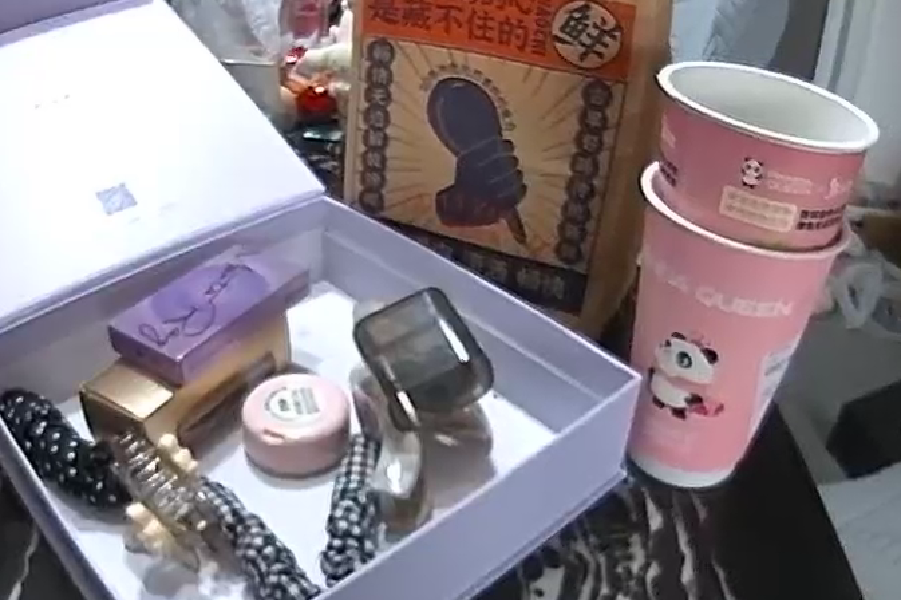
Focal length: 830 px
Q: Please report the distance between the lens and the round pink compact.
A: 360 mm.
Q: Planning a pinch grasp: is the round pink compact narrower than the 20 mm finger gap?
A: No.
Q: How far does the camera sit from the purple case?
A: 359 mm.
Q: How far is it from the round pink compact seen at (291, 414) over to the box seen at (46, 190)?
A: 187 mm.
